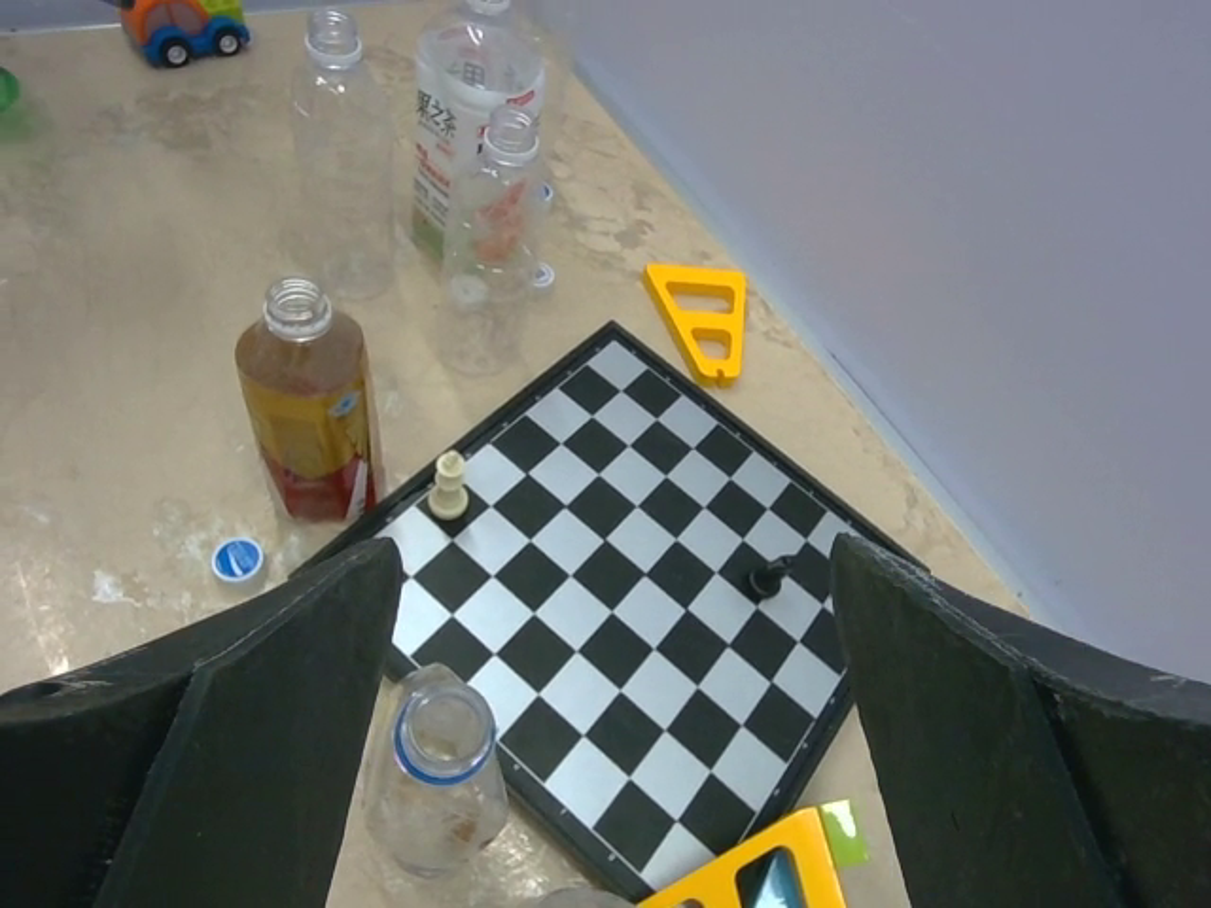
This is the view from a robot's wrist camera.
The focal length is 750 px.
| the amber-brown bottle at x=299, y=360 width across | 2.5 inches |
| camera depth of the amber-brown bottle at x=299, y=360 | 14.3 inches |
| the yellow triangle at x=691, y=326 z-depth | 25.0 inches |
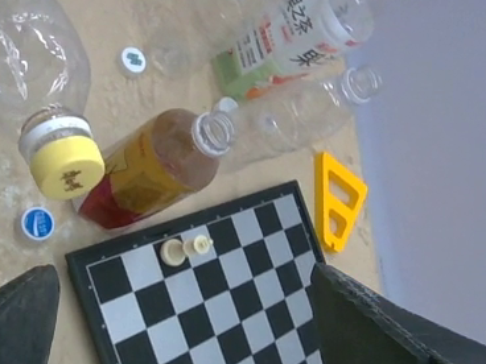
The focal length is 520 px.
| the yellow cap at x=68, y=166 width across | 1.1 inches |
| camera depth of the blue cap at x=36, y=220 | 17.3 inches |
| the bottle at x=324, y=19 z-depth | 19.5 inches |
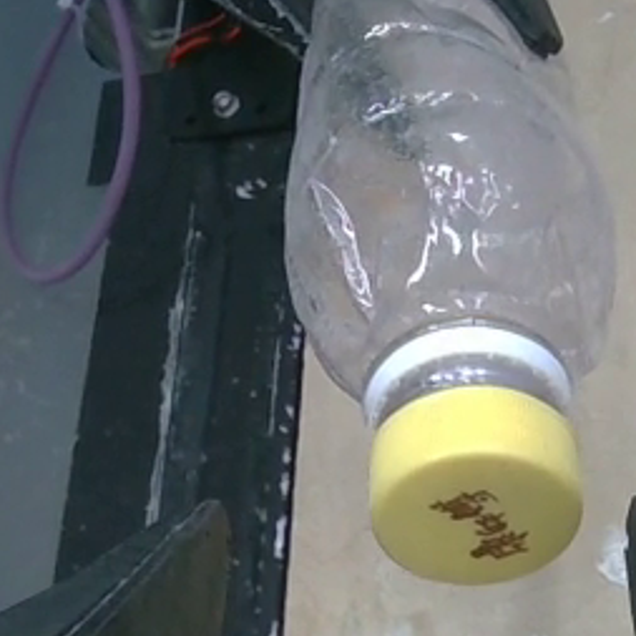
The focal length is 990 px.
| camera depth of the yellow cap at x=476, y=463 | 5.0 inches |
